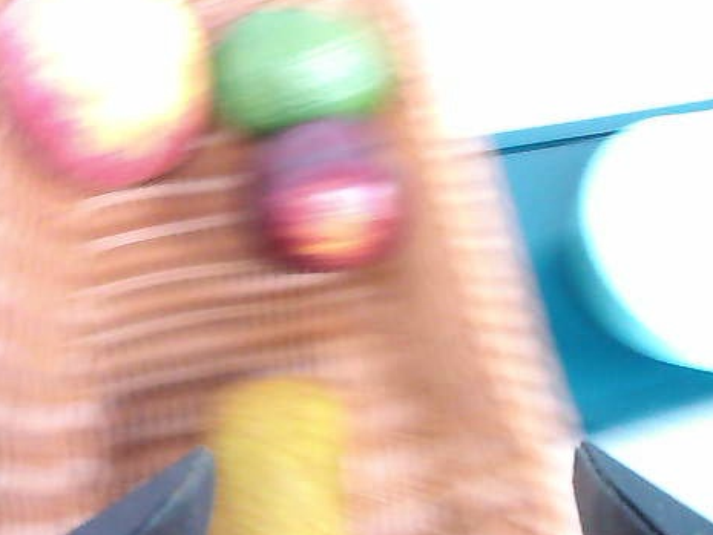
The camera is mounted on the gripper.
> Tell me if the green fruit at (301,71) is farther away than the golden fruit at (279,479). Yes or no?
Yes.
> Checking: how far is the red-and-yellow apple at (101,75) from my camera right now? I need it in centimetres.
About 25.7 cm.
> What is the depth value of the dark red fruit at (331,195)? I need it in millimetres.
About 260 mm.
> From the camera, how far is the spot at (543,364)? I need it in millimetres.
About 309 mm.
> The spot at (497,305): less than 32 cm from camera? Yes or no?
Yes.
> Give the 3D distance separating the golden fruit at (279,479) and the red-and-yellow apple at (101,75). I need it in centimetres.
About 15.5 cm.
